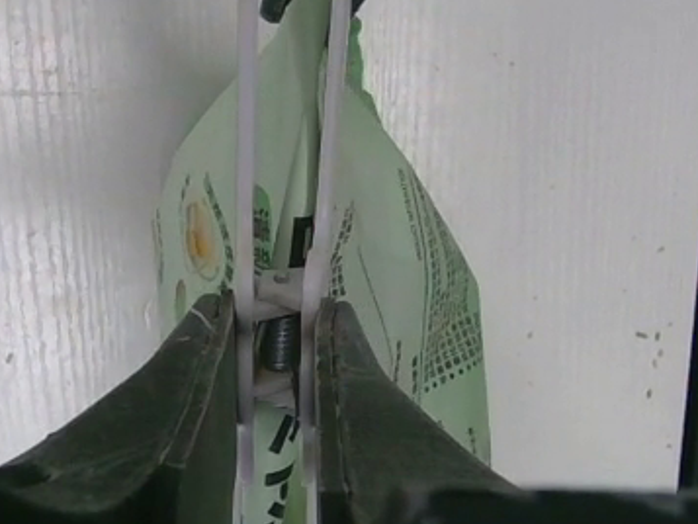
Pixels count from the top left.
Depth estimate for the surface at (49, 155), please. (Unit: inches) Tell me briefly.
Somewhere near 12.1 in.

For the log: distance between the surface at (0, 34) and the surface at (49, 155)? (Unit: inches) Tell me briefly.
That's roughly 1.8 in.

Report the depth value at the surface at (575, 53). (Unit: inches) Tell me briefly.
Approximately 13.8 in.

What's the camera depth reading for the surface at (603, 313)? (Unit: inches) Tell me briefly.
Somewhere near 15.1 in.

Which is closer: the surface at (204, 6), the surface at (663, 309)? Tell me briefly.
The surface at (204, 6) is closer.

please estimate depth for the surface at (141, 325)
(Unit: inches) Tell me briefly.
Its depth is about 13.0 in.

